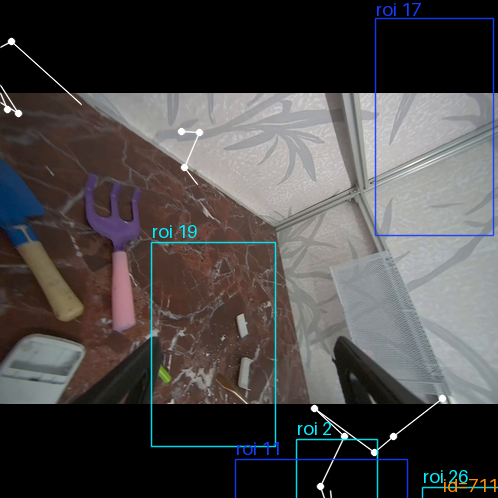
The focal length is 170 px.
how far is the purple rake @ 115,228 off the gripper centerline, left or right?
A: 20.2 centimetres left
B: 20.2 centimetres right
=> A
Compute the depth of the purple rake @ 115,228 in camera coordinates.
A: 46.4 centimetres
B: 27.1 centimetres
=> B
